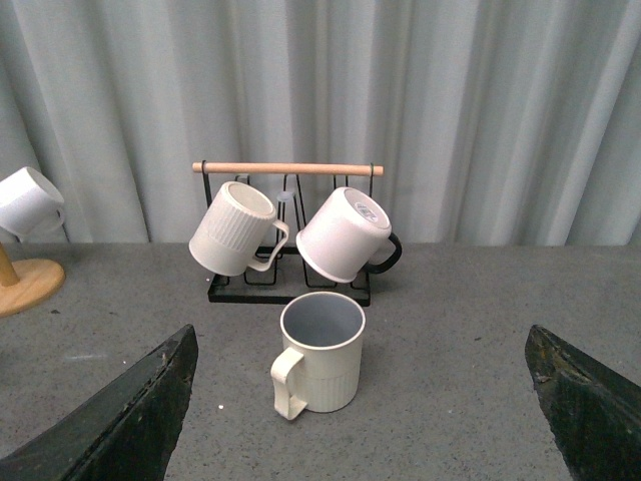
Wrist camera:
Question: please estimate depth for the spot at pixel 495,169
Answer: Its depth is about 0.659 meters.

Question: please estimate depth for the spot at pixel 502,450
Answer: Its depth is about 0.370 meters.

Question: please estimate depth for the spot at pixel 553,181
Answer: Its depth is about 0.670 meters.

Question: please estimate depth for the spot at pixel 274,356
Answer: Its depth is about 0.473 meters.

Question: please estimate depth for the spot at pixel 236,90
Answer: Its depth is about 0.600 meters.

